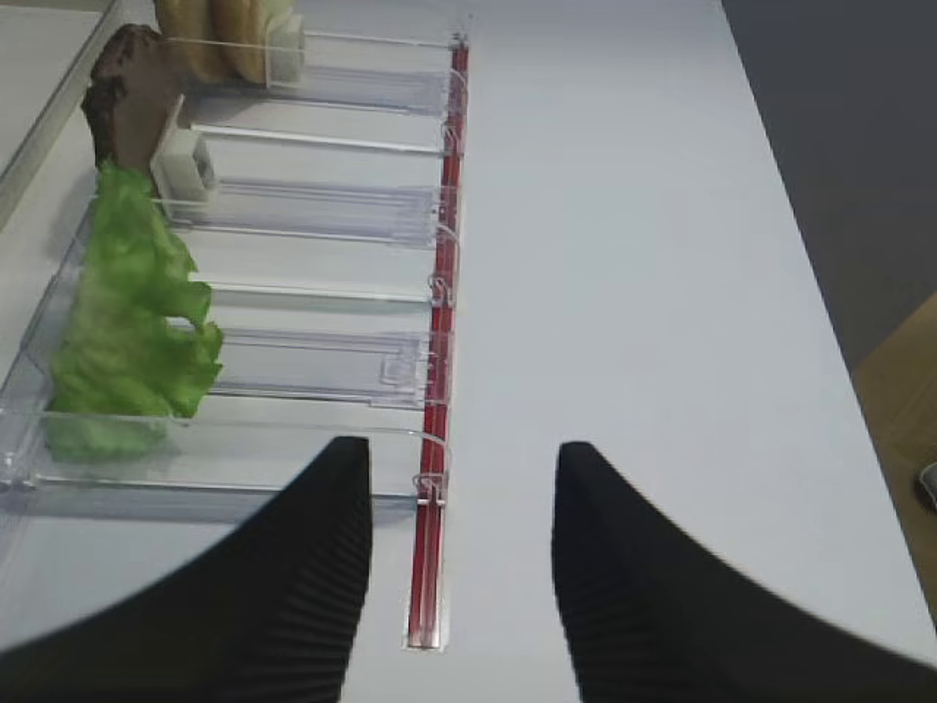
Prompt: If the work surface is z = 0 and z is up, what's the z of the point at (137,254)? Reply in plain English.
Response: It's 8.3 cm up.

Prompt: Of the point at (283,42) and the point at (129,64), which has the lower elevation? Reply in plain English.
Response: The point at (283,42) is lower.

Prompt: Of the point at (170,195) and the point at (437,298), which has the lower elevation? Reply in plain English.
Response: It's the point at (437,298).

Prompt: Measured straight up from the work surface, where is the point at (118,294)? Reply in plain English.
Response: It's 7.0 cm up.

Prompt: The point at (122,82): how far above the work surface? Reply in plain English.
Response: It's 8.6 cm up.

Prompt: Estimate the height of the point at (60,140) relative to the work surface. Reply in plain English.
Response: Its height is 0.0 cm.

